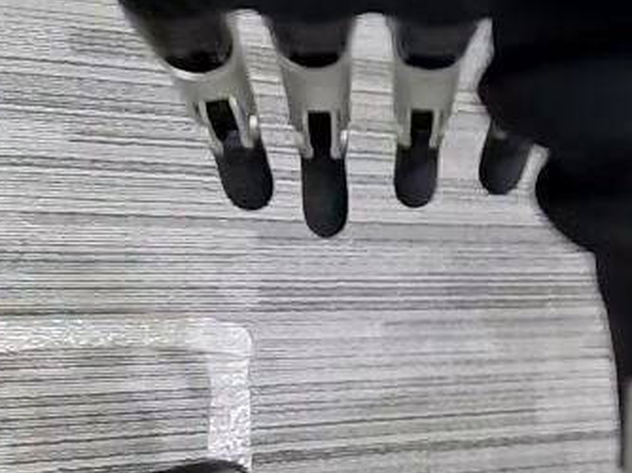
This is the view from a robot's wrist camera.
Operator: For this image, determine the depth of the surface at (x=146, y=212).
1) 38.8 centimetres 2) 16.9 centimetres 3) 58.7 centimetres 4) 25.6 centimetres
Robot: 3
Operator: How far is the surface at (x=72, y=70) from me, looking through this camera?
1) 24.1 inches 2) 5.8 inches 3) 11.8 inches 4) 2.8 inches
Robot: 1
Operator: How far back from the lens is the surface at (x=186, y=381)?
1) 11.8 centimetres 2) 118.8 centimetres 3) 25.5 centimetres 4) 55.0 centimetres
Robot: 4
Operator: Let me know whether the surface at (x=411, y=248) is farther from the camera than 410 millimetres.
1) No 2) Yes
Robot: 2
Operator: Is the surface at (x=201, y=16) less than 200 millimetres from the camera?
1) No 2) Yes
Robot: 2
